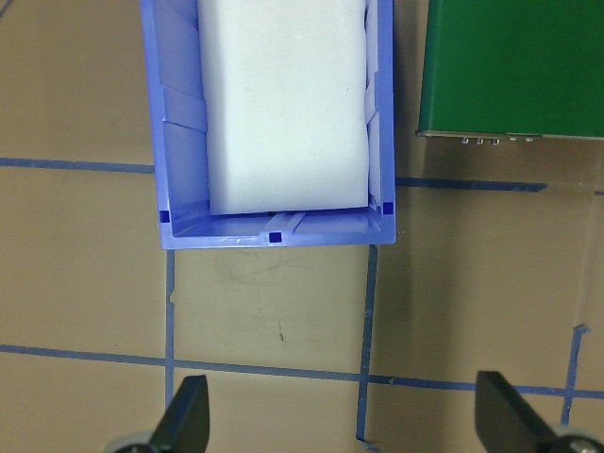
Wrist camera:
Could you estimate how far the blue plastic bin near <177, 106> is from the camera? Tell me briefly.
In camera coordinates, the blue plastic bin near <177, 106> has a depth of 15.4 in.
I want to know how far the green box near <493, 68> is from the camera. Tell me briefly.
Seen from the camera, the green box near <493, 68> lies at a depth of 15.8 in.
